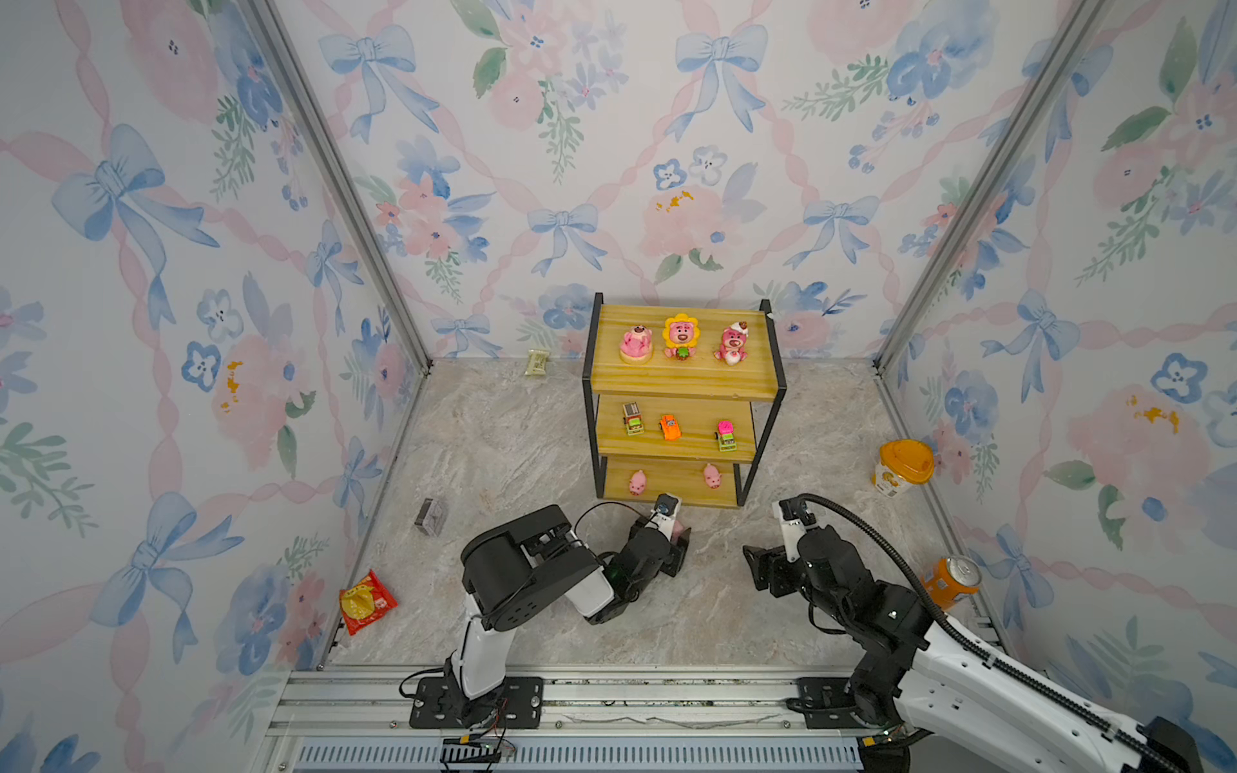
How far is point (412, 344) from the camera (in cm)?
117.9
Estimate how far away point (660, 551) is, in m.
0.730
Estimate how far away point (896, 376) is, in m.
1.214
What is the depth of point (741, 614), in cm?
84.6
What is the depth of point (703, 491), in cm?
98.8
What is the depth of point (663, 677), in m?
0.788
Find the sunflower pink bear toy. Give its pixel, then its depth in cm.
(681, 332), 72.1 cm
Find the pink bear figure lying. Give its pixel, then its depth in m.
(732, 344), 0.716 m
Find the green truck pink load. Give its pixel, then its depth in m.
(726, 434), 0.835 m
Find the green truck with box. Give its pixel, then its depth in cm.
(631, 412), 85.5 cm
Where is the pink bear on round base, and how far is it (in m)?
(638, 346), 0.728 m
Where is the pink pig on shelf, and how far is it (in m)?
(712, 478), 0.976 m
